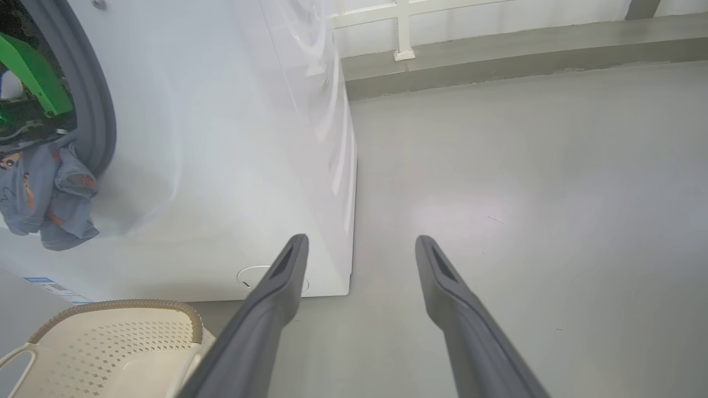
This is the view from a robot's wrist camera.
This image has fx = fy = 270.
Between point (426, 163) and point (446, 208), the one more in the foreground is point (446, 208).
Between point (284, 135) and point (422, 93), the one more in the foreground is point (284, 135).
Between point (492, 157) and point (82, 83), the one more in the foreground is point (82, 83).
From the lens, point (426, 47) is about 1059 mm away.
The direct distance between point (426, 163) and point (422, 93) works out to 407 mm.
